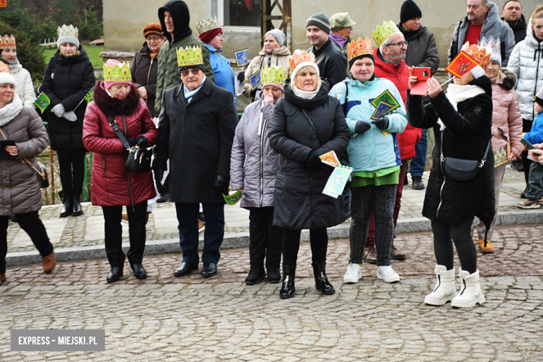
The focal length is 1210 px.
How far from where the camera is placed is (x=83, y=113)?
55.6 ft

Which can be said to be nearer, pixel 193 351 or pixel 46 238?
pixel 193 351

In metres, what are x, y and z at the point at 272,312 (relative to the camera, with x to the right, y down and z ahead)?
(0.01, 1.05, 9.73)

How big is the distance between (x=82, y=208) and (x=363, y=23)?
1311 cm

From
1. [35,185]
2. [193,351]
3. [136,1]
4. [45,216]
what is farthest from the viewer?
[136,1]

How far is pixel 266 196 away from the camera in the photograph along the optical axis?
10984 millimetres

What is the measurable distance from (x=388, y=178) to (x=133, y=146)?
244 centimetres

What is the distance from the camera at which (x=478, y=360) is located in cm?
758

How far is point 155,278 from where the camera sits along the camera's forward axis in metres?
12.1

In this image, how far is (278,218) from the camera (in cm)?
1032

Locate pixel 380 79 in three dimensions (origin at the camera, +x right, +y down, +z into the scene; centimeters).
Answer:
(98, -92, 1087)

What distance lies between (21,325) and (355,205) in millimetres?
3302

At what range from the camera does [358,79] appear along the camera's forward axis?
426 inches

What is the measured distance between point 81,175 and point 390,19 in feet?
45.9

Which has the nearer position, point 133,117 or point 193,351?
point 193,351

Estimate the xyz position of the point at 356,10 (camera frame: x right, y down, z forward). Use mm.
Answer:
(2051, -4128, 29375)

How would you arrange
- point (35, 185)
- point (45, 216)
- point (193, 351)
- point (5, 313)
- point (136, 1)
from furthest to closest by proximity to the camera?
point (136, 1), point (45, 216), point (35, 185), point (5, 313), point (193, 351)

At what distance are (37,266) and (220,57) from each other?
11.5 feet

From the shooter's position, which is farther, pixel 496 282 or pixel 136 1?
pixel 136 1

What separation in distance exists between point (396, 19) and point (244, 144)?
1880 cm

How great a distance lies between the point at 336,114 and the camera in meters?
10.3

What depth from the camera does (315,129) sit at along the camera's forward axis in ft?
33.3

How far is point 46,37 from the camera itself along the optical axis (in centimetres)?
6366
